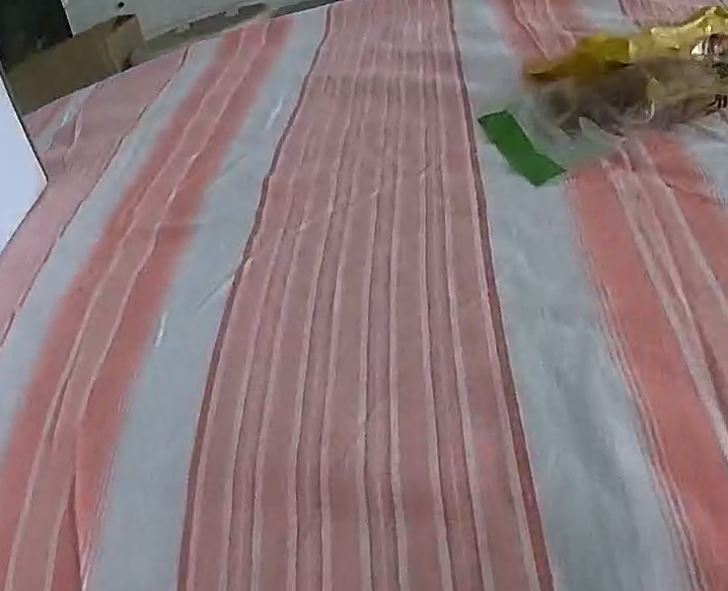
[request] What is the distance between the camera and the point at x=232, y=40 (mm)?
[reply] 434 mm.
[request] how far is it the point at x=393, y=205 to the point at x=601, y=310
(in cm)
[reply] 8.5 cm.
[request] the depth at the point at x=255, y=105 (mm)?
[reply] 318 mm.
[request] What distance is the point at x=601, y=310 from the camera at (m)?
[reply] 0.156 m.
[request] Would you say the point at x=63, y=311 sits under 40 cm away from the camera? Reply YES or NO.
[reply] YES.
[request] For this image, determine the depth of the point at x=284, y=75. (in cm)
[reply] 34.4 cm.
